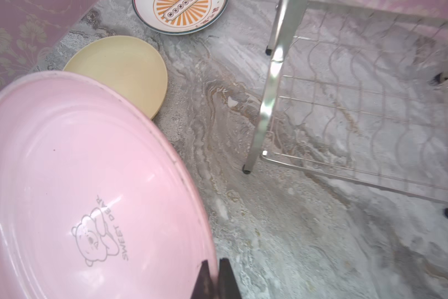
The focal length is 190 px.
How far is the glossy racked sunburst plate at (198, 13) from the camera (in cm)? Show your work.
Physical size ~ 16.1 cm
Edge pixels: (139, 17), (218, 17)
Apparent size = 218 - 139 = 79 px
Distance = focal length * physical size / apparent size = 190 * 16.1 / 79 = 38.7 cm
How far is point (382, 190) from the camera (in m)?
0.298
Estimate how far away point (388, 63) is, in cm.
35.5
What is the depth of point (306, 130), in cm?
32.8
